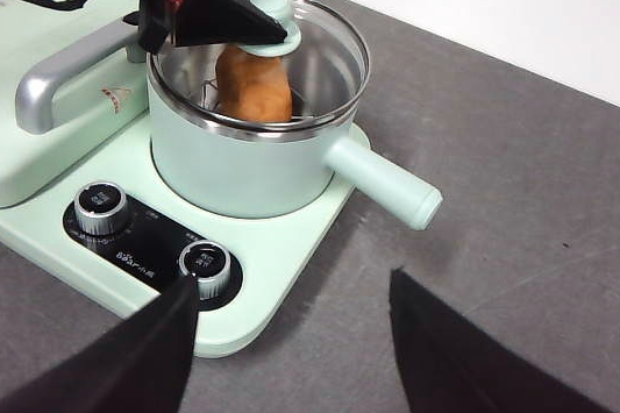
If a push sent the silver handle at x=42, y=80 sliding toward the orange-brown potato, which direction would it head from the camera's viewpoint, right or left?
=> right
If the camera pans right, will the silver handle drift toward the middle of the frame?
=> no
